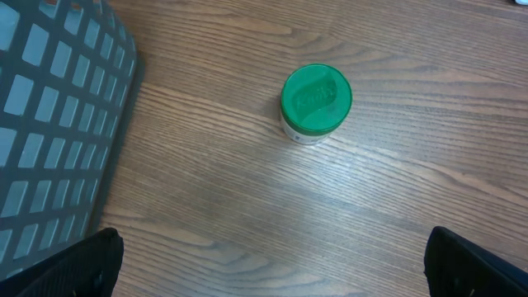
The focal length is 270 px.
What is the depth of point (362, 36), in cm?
33.7
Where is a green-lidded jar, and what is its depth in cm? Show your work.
Position in the image: (316, 101)
Edges: (281, 103), (351, 103)
Size in the image = 351 - 281 = 70 px
Physical size ≈ 6.3 cm
Depth = focal length × physical size / size in the image = 270 × 6.3 / 70 = 24.3 cm
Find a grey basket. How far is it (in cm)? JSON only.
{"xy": [70, 77], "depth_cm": 21.6}
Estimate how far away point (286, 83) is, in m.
0.248
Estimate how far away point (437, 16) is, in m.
0.333
